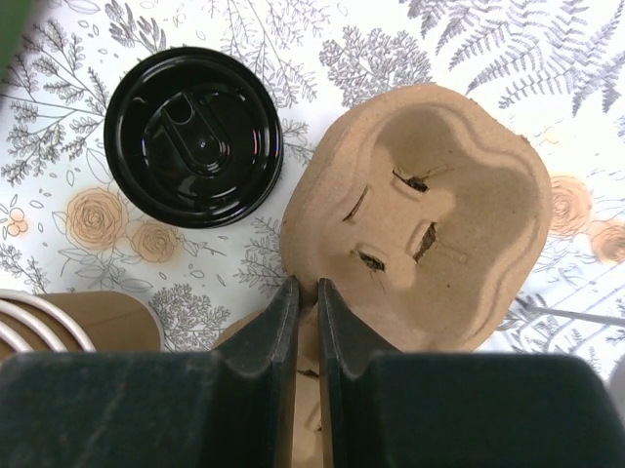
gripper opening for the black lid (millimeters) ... 89
